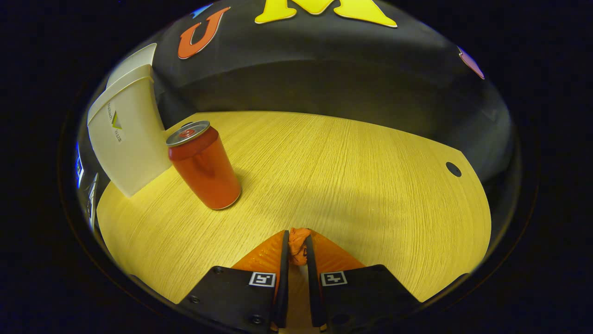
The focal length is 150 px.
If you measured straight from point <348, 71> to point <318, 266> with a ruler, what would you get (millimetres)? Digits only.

395

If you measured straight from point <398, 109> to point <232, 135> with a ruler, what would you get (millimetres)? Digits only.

429

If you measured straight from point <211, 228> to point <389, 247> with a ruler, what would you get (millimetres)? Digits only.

219

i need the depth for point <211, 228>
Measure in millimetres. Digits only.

154

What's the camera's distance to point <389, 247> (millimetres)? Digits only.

126

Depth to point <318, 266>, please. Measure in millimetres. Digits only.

81

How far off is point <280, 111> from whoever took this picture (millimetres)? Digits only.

426

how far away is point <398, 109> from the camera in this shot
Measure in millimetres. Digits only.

289

